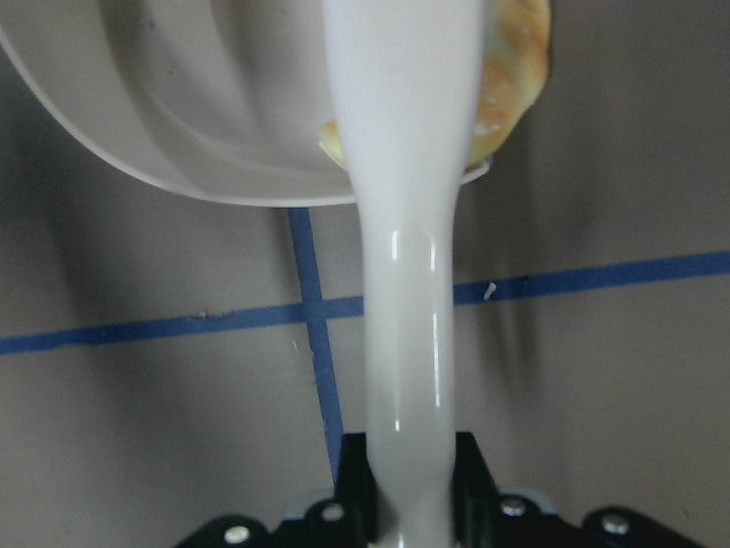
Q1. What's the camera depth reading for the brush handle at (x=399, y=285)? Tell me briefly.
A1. It's 0.133 m away.

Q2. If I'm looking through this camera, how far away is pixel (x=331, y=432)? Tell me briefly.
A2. The depth is 0.264 m.

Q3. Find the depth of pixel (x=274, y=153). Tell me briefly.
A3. Close to 0.236 m.

